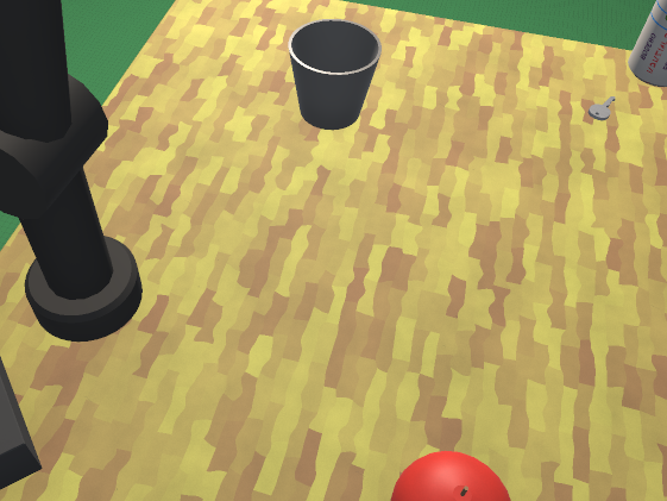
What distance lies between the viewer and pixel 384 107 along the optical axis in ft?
2.398

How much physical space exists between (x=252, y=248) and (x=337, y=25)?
0.250 m

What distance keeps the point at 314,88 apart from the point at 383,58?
15.9 cm

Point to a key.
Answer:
[601, 110]

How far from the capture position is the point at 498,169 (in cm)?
68.3

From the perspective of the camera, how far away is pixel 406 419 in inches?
20.14

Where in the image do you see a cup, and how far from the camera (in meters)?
(333, 54), 0.712 meters

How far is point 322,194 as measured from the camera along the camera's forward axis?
647mm

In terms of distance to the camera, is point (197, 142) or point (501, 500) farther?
point (197, 142)

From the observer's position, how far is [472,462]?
16.91 inches

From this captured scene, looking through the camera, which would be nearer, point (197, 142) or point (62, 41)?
point (62, 41)

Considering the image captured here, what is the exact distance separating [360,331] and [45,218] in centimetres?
25.3

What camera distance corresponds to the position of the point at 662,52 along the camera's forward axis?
74.5 centimetres

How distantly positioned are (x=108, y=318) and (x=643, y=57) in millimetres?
616

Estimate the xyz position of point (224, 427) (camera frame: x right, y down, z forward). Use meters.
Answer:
(-0.079, 0.128, 0.497)

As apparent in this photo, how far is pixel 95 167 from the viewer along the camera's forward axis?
0.651m

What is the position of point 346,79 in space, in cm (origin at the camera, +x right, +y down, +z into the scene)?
(1.2, -15.8, 64.2)

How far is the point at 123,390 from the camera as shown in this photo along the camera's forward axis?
1.670ft
